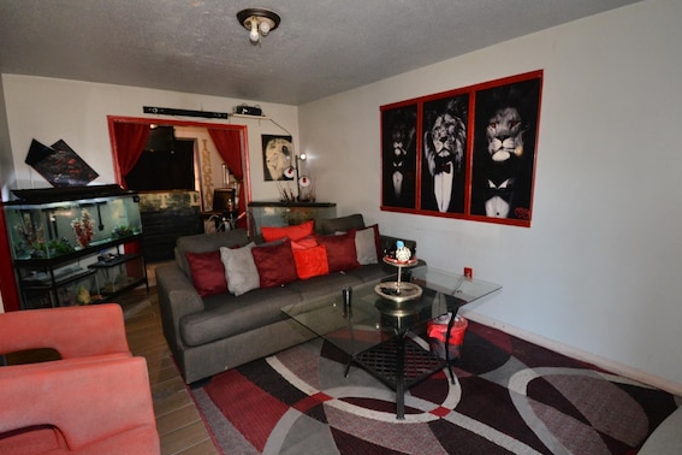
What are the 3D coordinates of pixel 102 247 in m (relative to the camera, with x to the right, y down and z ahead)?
(-2.66, 0.22, 3.87)

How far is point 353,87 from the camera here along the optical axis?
4.30 m

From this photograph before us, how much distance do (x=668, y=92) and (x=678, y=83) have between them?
0.06 meters

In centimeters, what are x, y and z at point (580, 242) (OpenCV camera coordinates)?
(190, 12, 251)

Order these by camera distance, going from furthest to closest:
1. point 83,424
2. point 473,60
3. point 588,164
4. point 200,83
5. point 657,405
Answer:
point 200,83 → point 473,60 → point 588,164 → point 657,405 → point 83,424

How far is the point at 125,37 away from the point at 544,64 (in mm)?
3338

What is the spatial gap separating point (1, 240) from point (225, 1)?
2895 mm

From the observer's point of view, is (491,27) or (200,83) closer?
(491,27)

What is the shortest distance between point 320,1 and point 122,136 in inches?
141

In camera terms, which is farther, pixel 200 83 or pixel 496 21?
pixel 200 83

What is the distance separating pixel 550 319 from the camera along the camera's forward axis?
9.05ft

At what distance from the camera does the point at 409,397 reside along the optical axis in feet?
7.31

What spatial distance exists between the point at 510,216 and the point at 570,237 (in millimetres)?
503

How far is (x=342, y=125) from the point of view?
15.4 ft

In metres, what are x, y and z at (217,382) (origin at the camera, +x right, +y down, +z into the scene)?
(-0.91, 1.15, 2.53)

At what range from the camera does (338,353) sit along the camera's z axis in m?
2.81

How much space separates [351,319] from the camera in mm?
2310

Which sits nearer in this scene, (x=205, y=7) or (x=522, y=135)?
(x=205, y=7)

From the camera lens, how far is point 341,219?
13.4 ft

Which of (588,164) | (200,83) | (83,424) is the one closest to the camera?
(83,424)

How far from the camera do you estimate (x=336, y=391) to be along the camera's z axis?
231 cm

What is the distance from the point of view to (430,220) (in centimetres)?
363

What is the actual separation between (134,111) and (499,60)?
4.28 m
